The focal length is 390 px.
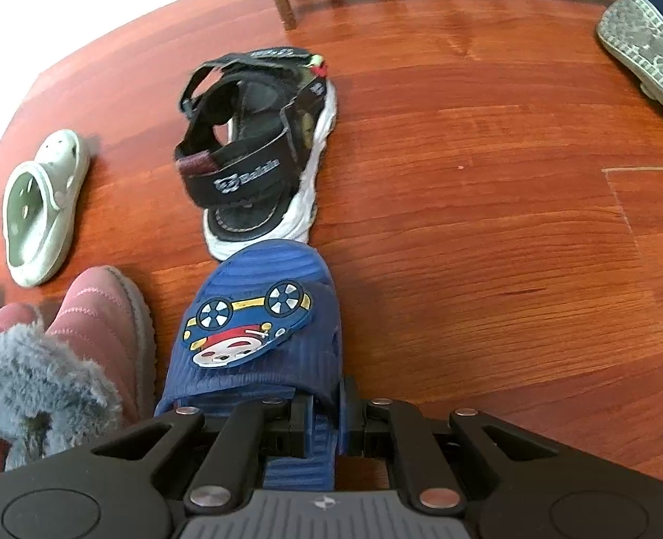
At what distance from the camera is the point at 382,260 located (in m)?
0.23

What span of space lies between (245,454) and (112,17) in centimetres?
72.5

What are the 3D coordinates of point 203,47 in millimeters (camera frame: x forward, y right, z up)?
(382, -147, 259)

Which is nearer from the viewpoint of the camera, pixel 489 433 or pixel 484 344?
pixel 489 433

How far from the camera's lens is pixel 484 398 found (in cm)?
18.3

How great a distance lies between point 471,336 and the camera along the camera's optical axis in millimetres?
198

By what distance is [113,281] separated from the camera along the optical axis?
0.734 feet

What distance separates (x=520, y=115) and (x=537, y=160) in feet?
0.15

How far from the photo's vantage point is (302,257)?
0.17 meters

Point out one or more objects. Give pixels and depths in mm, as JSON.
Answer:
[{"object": "blue cartoon slipper", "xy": [260, 335], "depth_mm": 124}]

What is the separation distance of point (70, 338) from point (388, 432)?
17.8 centimetres

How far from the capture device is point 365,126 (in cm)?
27.5

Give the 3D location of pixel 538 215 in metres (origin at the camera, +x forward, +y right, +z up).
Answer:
(0.220, 0.131, 0.035)

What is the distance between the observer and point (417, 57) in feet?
0.99

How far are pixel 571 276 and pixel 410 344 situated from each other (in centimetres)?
10.7

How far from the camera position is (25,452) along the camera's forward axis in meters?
0.12

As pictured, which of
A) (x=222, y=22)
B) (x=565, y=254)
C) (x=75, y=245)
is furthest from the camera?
(x=222, y=22)

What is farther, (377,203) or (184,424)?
(377,203)
